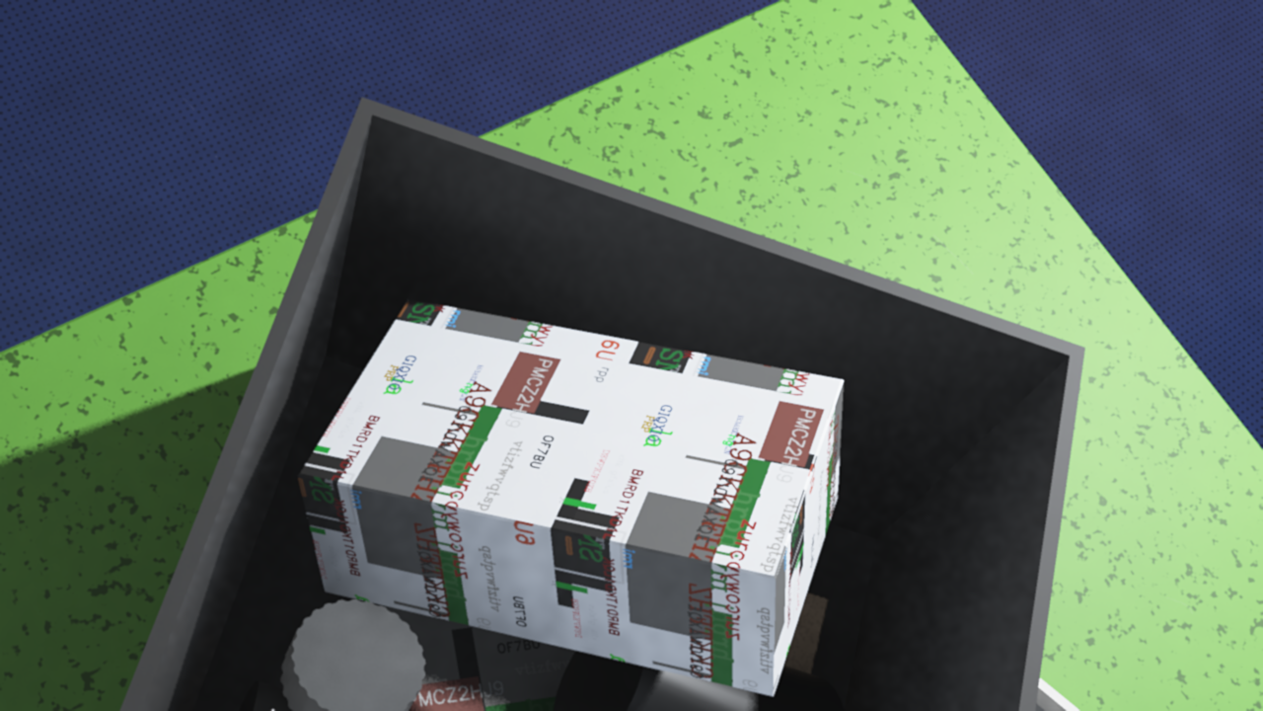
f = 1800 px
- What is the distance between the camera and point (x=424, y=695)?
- 30.8 inches.
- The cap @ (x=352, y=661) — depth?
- 26.3 inches.
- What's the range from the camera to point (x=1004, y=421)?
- 30.0 inches.
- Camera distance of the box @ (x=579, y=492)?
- 24.9 inches.
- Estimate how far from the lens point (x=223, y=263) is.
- 34.8 inches.
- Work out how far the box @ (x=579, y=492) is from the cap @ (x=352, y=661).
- 4.4 inches.
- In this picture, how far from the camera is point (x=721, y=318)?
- 29.5 inches.
